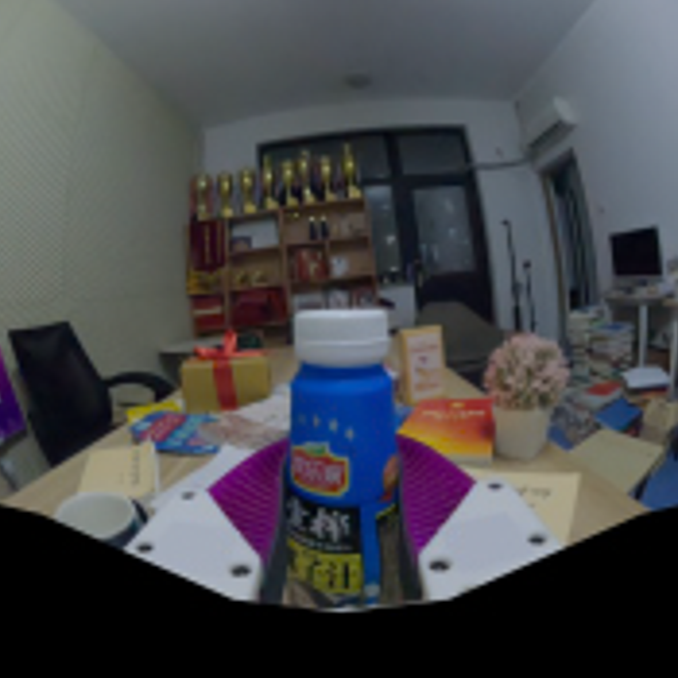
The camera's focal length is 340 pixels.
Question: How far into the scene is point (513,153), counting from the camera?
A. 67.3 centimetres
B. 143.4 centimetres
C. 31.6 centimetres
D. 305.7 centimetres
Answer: D

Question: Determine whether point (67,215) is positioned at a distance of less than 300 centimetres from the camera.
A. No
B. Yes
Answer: B

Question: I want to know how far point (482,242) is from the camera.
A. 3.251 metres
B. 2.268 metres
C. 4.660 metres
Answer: A

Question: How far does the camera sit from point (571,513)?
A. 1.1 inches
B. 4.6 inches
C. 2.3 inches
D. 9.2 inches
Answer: D

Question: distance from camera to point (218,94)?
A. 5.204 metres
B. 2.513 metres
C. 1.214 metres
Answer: B

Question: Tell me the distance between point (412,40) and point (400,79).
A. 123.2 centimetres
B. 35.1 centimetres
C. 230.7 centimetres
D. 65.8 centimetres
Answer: D

